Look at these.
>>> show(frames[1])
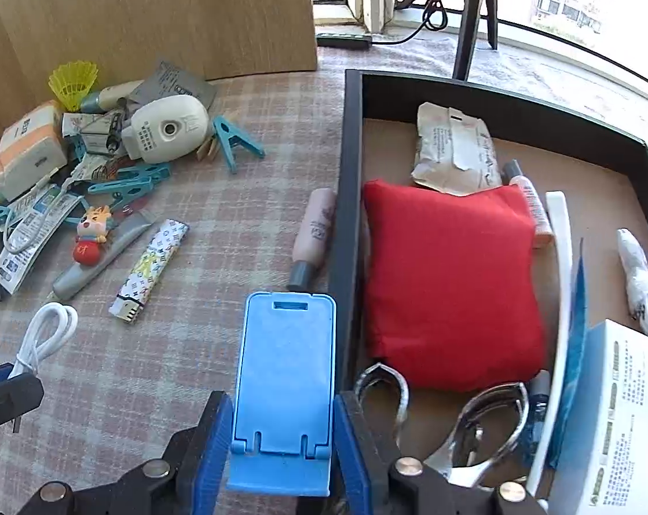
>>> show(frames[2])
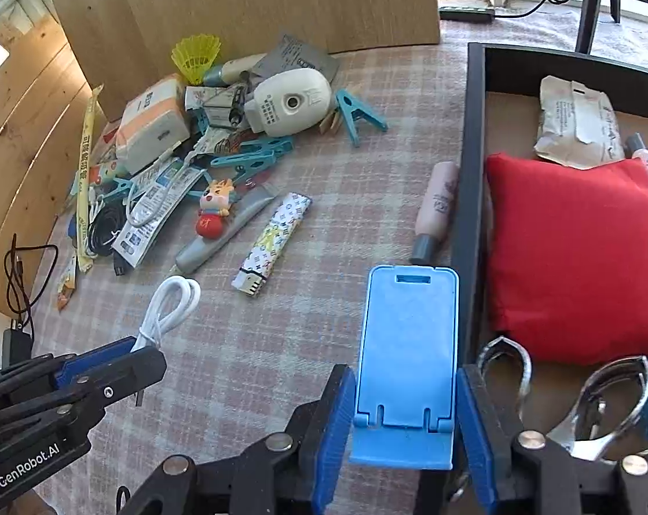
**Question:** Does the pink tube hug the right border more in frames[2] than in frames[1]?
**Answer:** yes

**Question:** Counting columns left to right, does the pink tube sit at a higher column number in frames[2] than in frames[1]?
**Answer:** yes

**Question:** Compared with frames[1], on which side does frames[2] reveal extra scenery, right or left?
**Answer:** left

